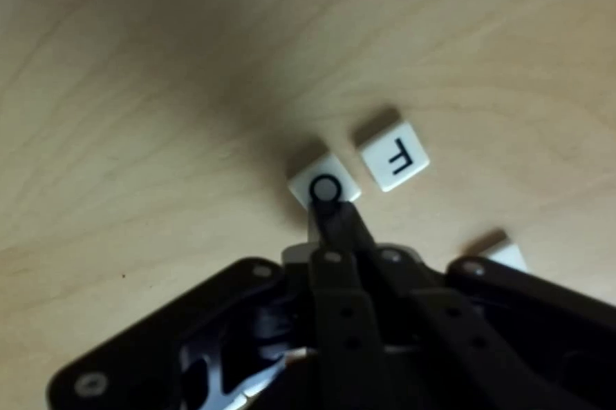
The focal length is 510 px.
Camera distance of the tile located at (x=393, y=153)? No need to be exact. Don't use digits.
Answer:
seven inches
